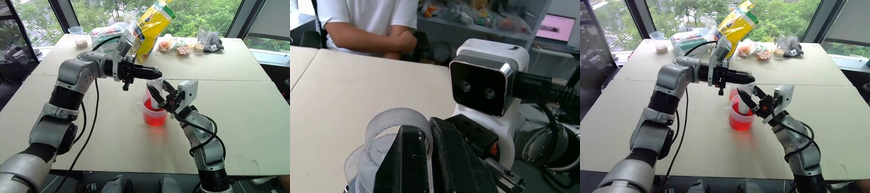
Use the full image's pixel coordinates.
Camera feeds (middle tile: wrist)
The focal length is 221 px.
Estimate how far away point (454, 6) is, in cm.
142.7
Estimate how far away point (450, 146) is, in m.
0.07
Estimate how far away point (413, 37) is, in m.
0.90
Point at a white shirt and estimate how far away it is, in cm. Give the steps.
Pixel: (369, 8)
Edge pixels: (317, 5), (417, 5)
Apparent span = 417 - 317 = 100 px
Actual span: about 38.4 cm
Depth = focal length * actual span / apparent span = 221 * 38.4 / 100 = 84.9 cm
